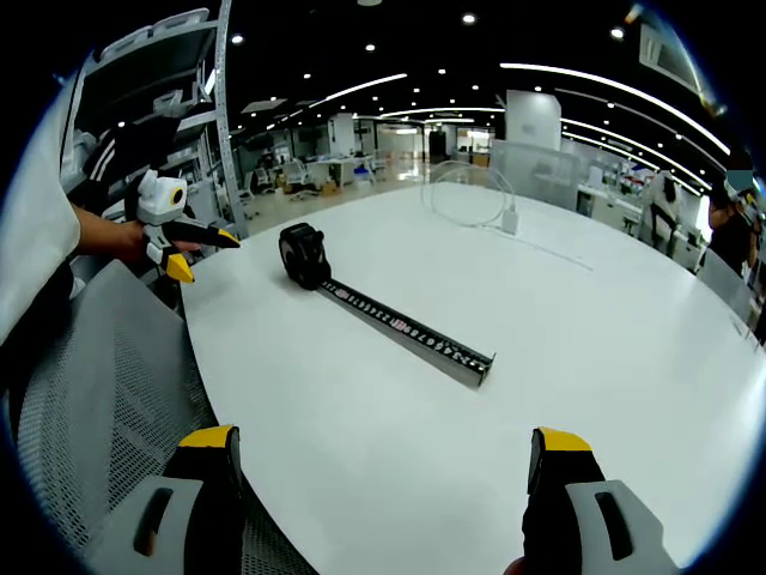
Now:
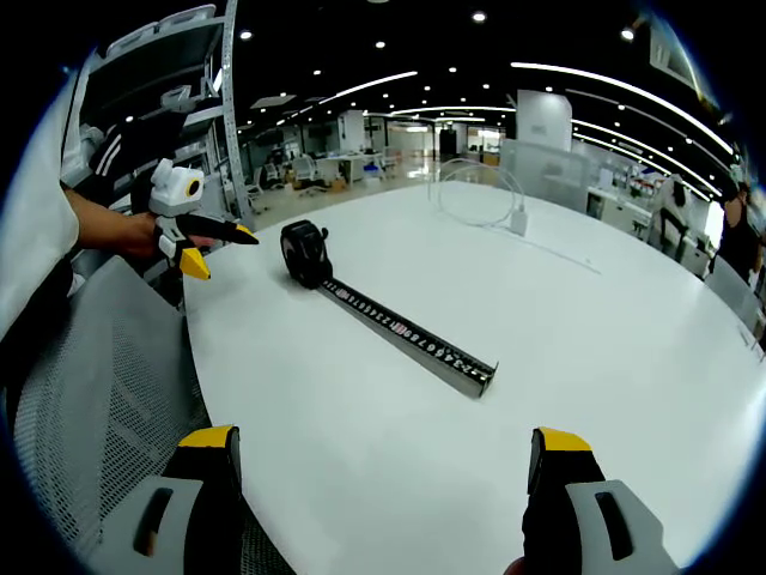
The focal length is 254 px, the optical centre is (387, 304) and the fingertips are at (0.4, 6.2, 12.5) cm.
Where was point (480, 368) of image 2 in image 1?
[478, 359]
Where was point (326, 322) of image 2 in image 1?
[324, 322]
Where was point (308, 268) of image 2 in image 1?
[307, 270]
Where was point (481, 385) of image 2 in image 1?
[480, 374]
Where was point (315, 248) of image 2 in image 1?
[314, 249]
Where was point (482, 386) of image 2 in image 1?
[481, 376]
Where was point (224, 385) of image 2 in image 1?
[225, 385]
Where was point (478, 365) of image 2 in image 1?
[476, 356]
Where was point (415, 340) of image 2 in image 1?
[415, 336]
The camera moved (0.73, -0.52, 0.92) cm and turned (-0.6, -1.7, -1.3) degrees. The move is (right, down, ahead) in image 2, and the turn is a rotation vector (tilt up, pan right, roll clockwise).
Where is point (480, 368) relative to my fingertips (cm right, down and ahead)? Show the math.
Same point in image 1: (478, 359)
Lens distortion: small
Without the rotation = (478, 359) rotated by (0.6, 1.7, 1.3) degrees = (485, 359)
Shift in y = 359 − 368 = -9 px, too small to triangulate
Depth by eye ≈ 19.8 cm
Right of the camera ≈ 7.8 cm
Down from the camera ≈ 5.3 cm
Offset = (right, down, depth) − fingertips = (7.8, 5.3, 19.8) − (0.4, 6.2, 12.5) = (7.4, -0.9, 7.3) cm
Is that point where the fingertips would close? no
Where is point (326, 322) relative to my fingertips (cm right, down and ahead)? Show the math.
Same point in image 1: (324, 322)
Lens distortion: small
Without the rotation = (324, 322) rotated by (0.6, 1.7, 1.3) degrees = (332, 318)
Shift in x = 332 − 326 = 6 px, too small to triangulate
Depth by eye ≈ 27.7 cm
Right of the camera ≈ -6.8 cm
Down from the camera ≈ 2.0 cm
Offset = (right, down, depth) − fingertips = (-6.8, 2.0, 27.7) − (0.4, 6.2, 12.5) = (-7.2, -4.2, 15.2) cm
Is that point where the fingertips would close? no
